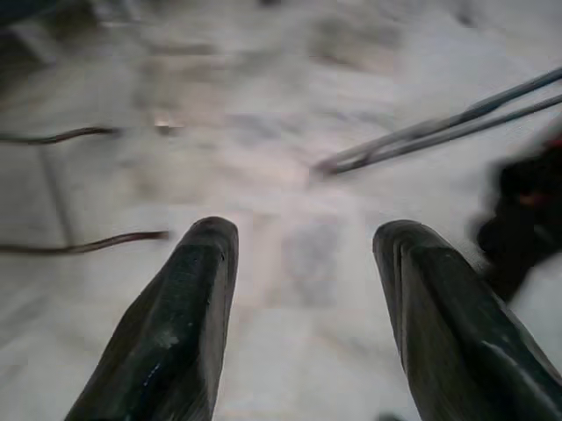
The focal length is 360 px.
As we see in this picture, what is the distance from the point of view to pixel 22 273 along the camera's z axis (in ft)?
3.125

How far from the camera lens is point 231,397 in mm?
801

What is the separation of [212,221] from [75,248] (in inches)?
33.43

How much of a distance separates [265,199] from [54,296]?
0.601 meters

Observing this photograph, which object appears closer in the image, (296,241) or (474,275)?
(474,275)

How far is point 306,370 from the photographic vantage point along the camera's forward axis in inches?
31.93

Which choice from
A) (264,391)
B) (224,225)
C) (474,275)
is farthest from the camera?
(264,391)

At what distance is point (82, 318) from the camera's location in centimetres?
87.4

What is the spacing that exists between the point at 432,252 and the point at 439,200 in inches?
34.94

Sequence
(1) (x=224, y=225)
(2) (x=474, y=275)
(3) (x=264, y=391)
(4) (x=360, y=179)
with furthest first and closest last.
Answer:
(4) (x=360, y=179) → (3) (x=264, y=391) → (1) (x=224, y=225) → (2) (x=474, y=275)

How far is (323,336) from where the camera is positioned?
830 millimetres

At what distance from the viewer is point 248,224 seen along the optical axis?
93.3 centimetres

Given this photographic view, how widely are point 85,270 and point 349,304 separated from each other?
0.688 metres

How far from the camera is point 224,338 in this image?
82 millimetres

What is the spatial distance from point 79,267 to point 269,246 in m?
0.508

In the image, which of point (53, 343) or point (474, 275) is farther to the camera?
point (53, 343)

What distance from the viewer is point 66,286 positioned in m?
0.915

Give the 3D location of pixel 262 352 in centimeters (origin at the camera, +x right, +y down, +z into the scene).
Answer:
(-5.2, 33.4, 82.9)

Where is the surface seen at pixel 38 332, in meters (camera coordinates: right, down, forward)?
(-0.619, 0.308, 0.878)

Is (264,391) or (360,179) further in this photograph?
(360,179)

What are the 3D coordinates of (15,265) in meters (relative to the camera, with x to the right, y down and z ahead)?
(-0.745, 0.153, 0.967)

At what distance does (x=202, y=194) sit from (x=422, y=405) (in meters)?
0.952

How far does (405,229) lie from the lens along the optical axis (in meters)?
0.090
